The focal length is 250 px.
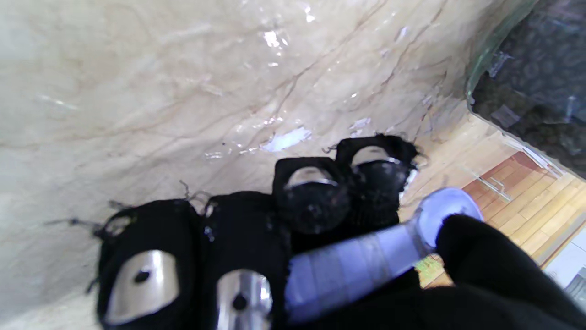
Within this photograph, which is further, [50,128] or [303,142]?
[303,142]

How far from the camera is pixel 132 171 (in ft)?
0.346

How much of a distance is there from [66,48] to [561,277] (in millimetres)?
844

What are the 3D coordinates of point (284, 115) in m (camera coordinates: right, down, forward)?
(-0.004, -0.025, 0.130)

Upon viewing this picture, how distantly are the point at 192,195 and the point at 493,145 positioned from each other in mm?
534

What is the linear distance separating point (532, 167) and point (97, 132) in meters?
1.027

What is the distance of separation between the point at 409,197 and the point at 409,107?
232mm

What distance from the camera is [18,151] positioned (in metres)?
0.079

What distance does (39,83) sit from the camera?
0.071 m

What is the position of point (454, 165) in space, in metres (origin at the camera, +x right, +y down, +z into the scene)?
(0.262, 0.002, 0.402)

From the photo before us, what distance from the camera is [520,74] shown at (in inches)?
6.94

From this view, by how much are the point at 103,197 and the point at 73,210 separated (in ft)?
0.038

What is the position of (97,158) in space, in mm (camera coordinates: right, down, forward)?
(-74, -2, 94)

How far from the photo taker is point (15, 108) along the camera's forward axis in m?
0.071

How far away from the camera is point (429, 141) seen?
0.871ft

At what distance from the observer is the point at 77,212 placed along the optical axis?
0.104 metres

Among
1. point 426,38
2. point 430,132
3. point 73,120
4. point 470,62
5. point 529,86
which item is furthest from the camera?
point 430,132

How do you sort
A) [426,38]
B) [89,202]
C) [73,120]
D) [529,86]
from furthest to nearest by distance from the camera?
1. [529,86]
2. [426,38]
3. [89,202]
4. [73,120]

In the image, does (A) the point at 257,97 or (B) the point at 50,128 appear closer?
(B) the point at 50,128

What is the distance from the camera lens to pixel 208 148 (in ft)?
0.388

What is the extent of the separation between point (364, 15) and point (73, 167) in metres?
0.135

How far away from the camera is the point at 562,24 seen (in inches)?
6.18

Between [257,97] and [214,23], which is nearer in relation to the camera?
[214,23]
